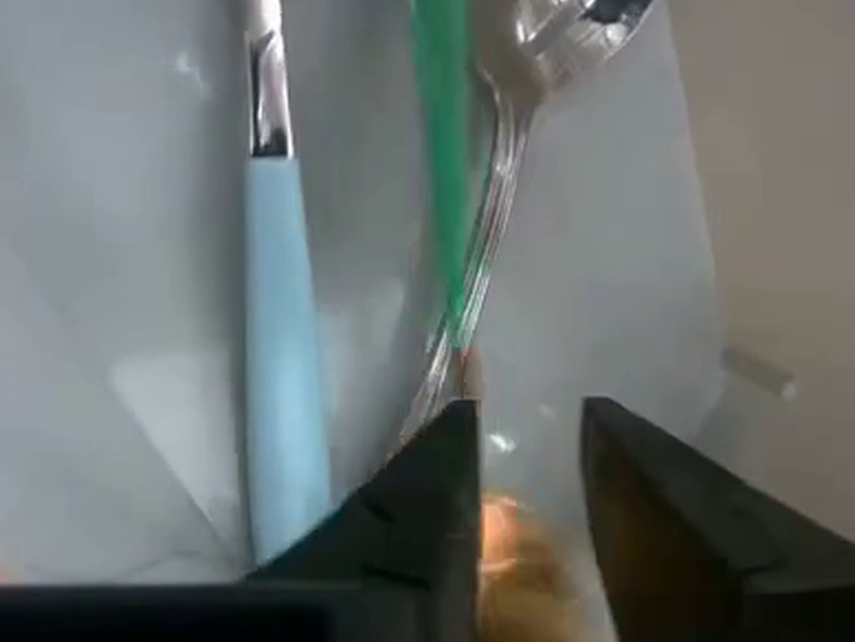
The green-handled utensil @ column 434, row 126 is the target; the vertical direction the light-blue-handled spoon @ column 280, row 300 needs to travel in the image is up.
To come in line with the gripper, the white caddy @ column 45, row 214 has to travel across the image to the right.
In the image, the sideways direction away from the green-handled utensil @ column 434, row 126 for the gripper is right.
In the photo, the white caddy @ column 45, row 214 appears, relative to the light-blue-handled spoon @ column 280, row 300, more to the left.
